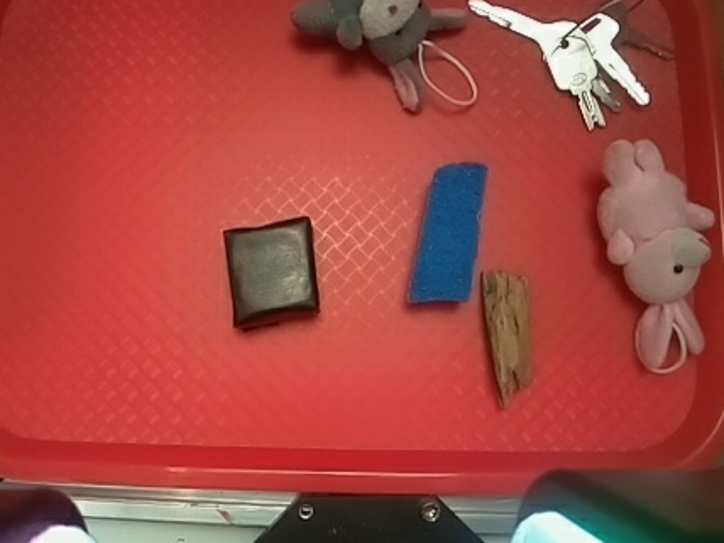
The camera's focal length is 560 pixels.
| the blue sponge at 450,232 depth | 28 centimeters |
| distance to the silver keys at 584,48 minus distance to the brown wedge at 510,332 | 4 centimeters |
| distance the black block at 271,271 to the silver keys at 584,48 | 20 centimeters |
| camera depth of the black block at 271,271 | 26 centimeters |
